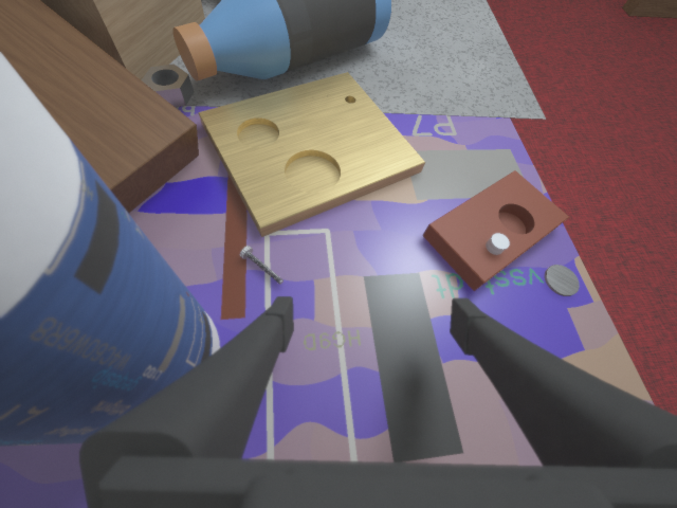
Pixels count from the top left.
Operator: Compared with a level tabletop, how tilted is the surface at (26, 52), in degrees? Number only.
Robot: 16
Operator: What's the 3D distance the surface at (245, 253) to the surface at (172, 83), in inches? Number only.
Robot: 6
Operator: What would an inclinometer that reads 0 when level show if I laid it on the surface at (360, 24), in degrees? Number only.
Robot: 85
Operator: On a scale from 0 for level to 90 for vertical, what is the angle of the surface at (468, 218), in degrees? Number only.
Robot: 0
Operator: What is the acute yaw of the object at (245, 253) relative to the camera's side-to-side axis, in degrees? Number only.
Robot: 40
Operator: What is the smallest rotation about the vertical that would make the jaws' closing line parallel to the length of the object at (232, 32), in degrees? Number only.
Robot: 38
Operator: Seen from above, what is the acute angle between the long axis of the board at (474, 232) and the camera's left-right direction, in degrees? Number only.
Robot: 36
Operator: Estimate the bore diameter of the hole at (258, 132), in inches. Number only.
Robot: 1
